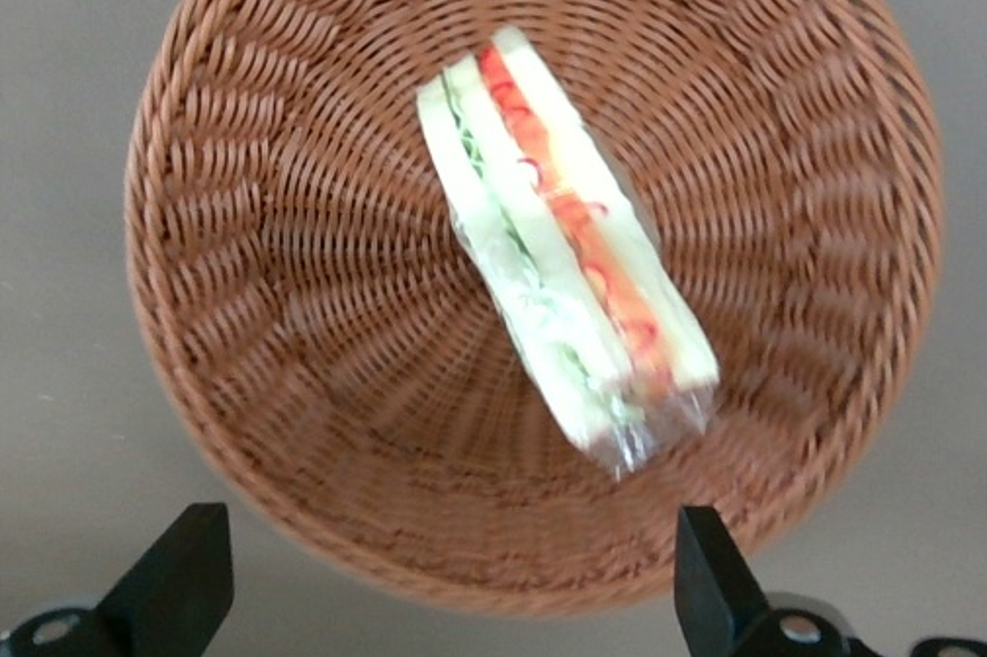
The lateral shift required before the jaws line up with the basket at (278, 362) is 9 cm left.
Along the tool axis, the basket sits beyond the tool tip by 16 cm.
